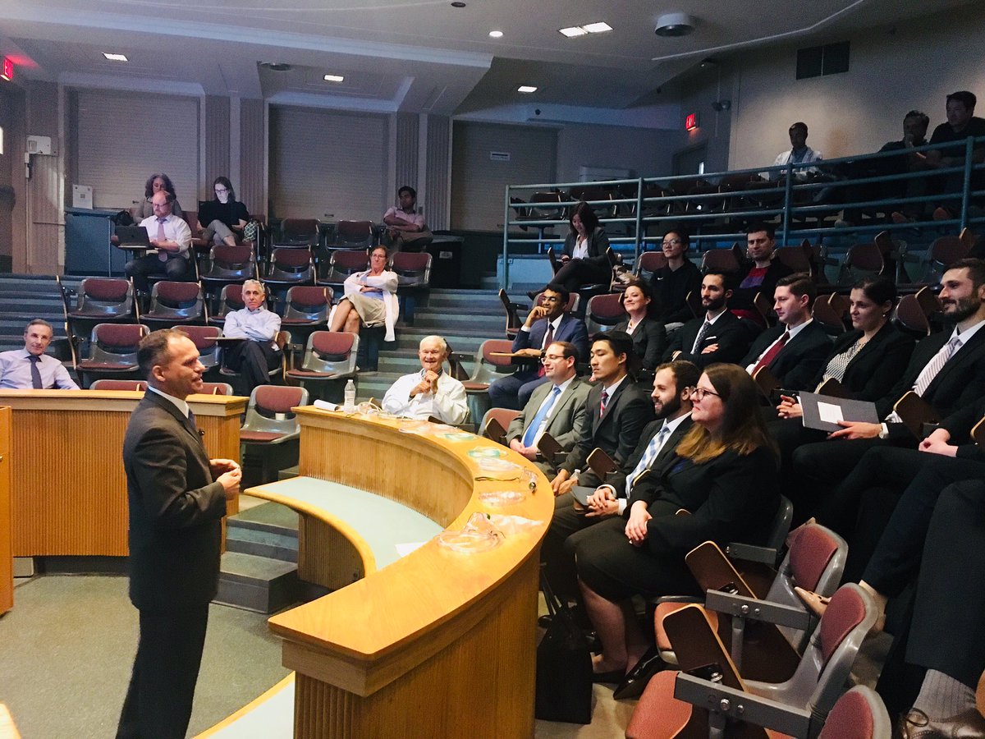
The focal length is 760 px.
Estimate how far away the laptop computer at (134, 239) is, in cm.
797.7
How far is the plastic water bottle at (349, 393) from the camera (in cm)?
402.0
